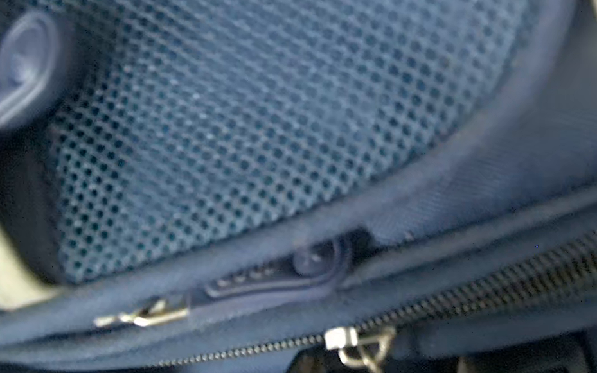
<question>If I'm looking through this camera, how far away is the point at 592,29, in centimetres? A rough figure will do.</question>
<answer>~5 cm</answer>
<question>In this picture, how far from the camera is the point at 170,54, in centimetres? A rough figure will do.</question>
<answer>~7 cm</answer>
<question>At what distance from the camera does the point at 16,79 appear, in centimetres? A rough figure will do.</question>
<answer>~7 cm</answer>
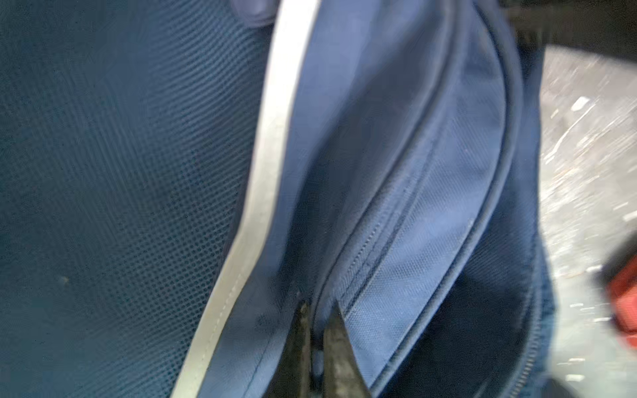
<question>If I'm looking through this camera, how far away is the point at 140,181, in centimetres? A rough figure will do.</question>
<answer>~8 cm</answer>
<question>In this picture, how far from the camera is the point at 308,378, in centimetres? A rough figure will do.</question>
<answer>~7 cm</answer>
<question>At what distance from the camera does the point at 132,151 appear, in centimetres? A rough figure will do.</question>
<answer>~8 cm</answer>
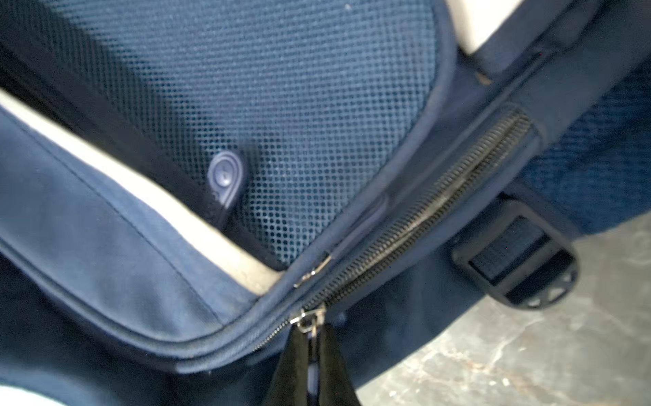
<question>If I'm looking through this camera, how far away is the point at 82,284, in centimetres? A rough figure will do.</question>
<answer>~8 cm</answer>
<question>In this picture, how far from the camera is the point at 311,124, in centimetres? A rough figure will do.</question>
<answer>~7 cm</answer>
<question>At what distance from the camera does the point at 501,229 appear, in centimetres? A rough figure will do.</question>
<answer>~11 cm</answer>
